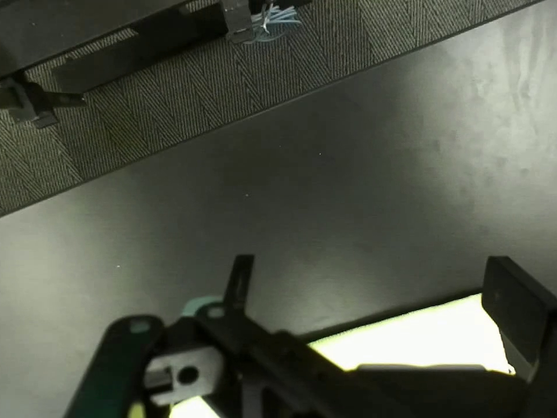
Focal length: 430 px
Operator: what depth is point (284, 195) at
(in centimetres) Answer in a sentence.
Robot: Along the camera's viewing axis, point (284, 195) is 41.0 cm out.
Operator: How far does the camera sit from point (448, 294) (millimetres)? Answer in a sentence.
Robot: From the lens, point (448, 294) is about 440 mm away.
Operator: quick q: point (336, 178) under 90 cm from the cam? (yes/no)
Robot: yes
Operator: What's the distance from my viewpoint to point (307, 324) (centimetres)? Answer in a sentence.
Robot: The distance between the lens and point (307, 324) is 44.7 cm.
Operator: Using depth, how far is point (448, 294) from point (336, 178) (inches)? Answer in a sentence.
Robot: From point (448, 294) to point (336, 178) it is 6.9 in.
